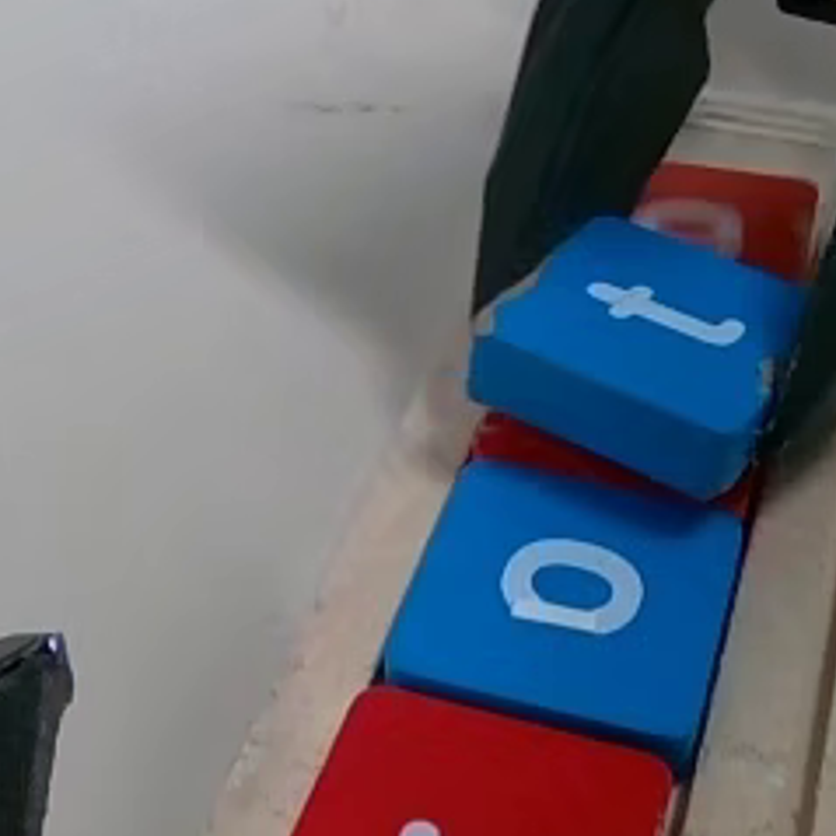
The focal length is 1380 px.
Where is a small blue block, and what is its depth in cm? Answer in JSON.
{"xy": [648, 348], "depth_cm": 14.4}
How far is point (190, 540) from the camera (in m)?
0.157
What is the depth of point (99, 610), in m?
0.150
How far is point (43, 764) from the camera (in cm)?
10.1
